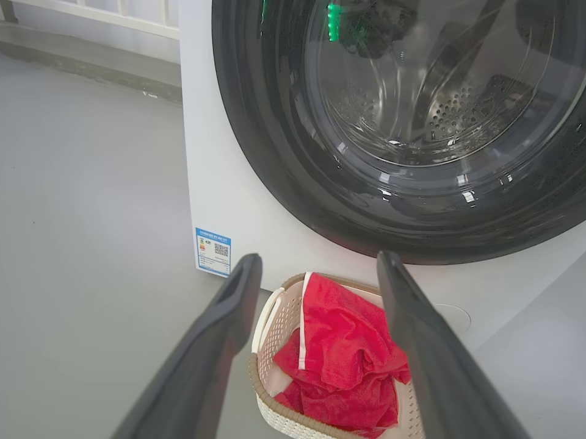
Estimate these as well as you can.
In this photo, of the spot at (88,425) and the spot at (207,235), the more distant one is the spot at (207,235).
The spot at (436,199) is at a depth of 410 millimeters.
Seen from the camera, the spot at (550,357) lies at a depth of 635 millimeters.
